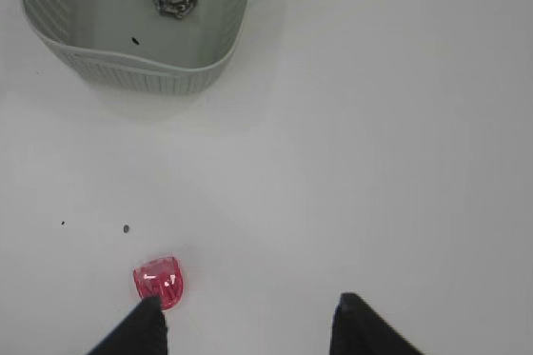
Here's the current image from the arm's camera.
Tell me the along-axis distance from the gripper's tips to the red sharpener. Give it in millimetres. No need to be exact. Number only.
220
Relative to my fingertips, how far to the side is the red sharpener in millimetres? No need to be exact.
67 to the left
